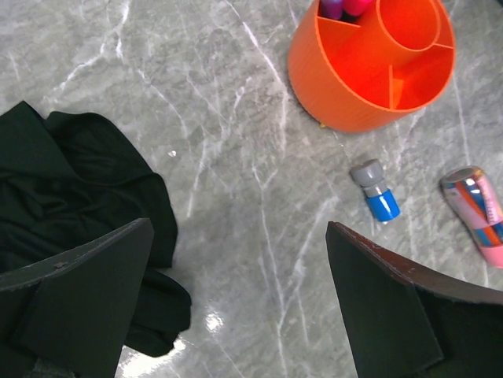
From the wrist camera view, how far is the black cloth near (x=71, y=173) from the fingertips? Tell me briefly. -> The black cloth near (x=71, y=173) is located 17.1 cm from the end effector's fingertips.
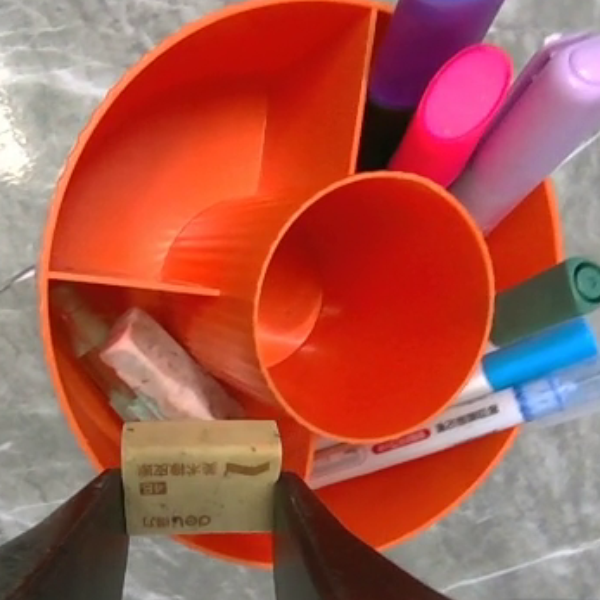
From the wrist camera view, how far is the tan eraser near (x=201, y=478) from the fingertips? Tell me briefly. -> The tan eraser near (x=201, y=478) is located 1.0 cm from the end effector's fingertips.
